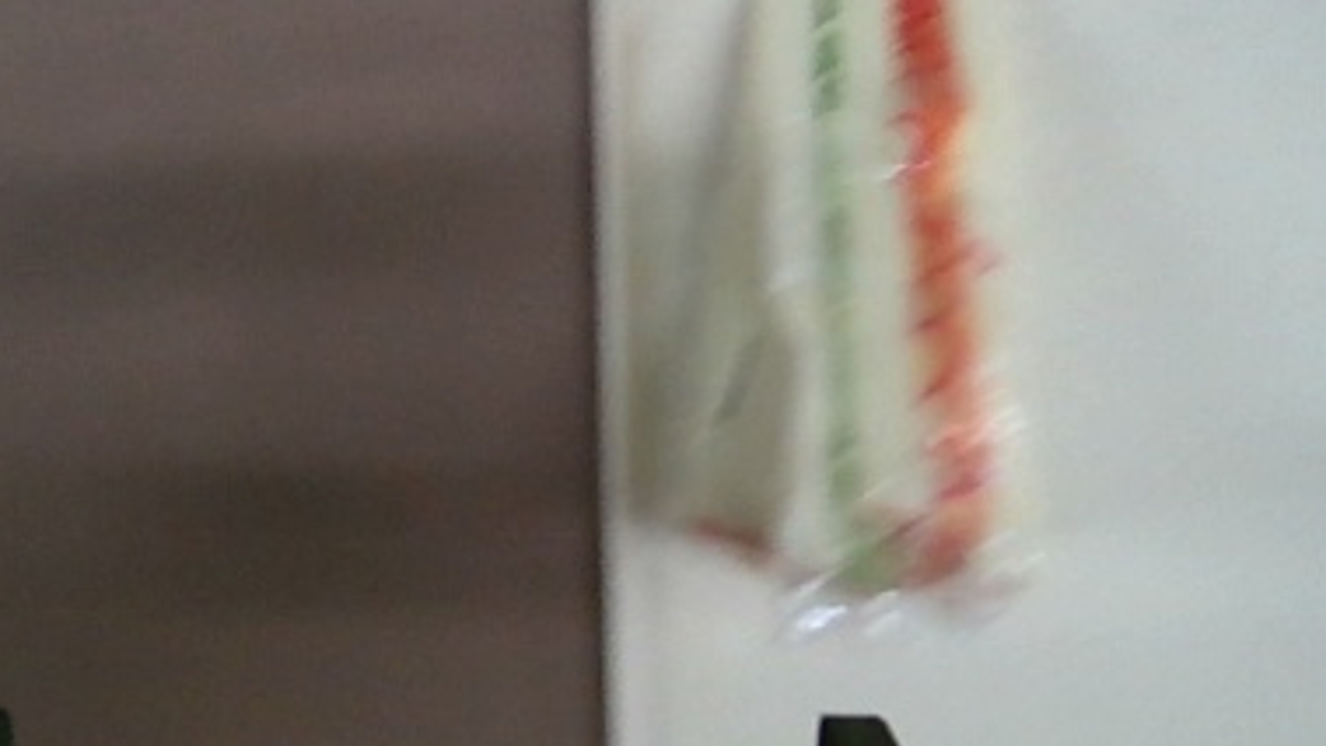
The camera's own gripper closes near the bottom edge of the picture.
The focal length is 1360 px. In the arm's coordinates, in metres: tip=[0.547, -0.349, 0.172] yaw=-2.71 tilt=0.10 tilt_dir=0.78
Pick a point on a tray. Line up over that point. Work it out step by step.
Tray: at (1306, 688)
Where the gripper would land: (537, 374)
Error right in the image ≈ 0.188 m
Error up in the image ≈ -0.078 m
Image right, in the arm's axes = (cos(yaw), sin(yaw)) = (cos(-2.71), sin(-2.71)) = (-0.908, -0.418)
Image up, in the arm's axes = (-sin(yaw), cos(yaw)) = (0.418, -0.908)
Move = error right × image right + error up × image up = 0.188 × (-0.908, -0.418) + (-0.078) × (0.418, -0.908) = (-0.203, -0.008) m
New position = tip + move = (0.547, -0.349) + (-0.203, -0.008) = (0.344, -0.357) m
Distance to move = √((-0.203)² + (-0.008)²) = 0.203 m
Lined up to begin with (within 0.02 m)? 0.203 ≥ 0.02, so no
